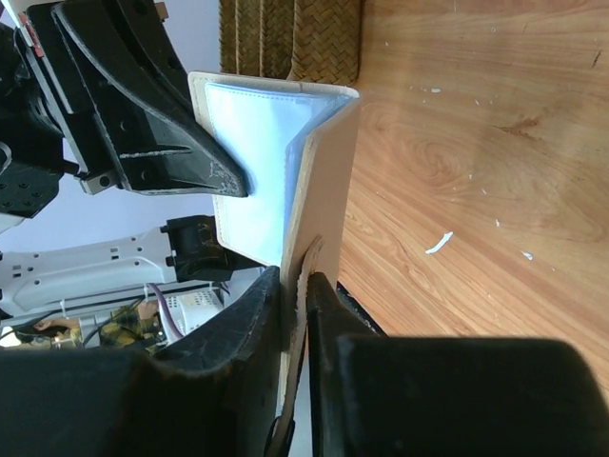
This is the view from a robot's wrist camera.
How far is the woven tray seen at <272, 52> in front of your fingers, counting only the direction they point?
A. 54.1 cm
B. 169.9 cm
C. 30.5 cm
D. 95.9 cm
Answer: C
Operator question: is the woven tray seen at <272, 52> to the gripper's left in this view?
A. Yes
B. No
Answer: A
